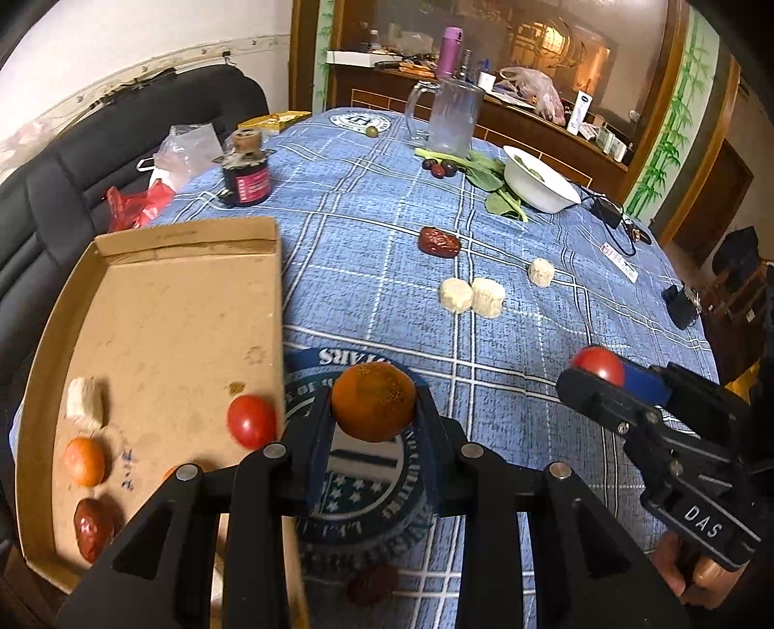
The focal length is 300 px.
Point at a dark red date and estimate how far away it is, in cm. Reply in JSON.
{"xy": [439, 242], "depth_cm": 27.8}
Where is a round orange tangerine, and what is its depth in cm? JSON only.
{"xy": [374, 403], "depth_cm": 10.1}
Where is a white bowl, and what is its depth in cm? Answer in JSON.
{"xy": [542, 188], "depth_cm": 34.7}
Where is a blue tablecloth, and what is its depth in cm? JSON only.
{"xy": [368, 227], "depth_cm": 29.7}
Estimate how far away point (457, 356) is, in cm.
22.3
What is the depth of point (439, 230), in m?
0.28
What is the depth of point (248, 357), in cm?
19.6
